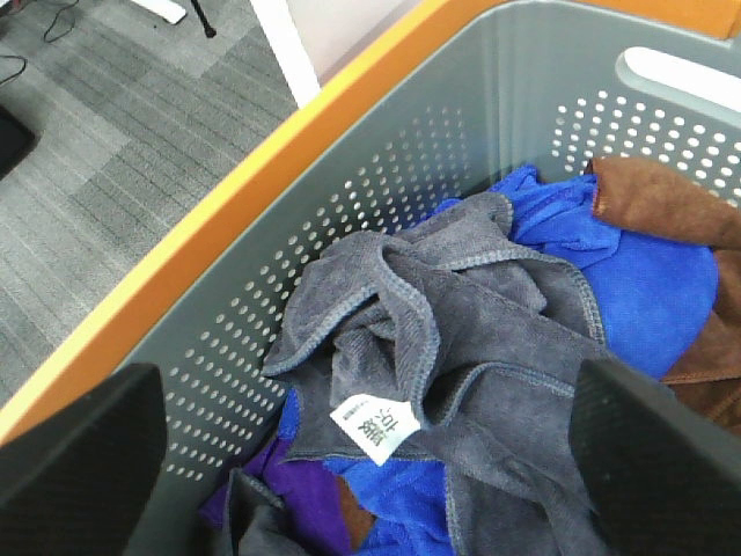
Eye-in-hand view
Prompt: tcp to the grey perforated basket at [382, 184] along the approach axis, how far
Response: That'd be 20.8 centimeters.

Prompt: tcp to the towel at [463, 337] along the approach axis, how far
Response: That'd be 12.1 centimeters.

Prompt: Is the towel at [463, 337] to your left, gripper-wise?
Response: No

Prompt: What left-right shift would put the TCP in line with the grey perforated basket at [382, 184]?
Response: Maybe 1.1 centimeters right.

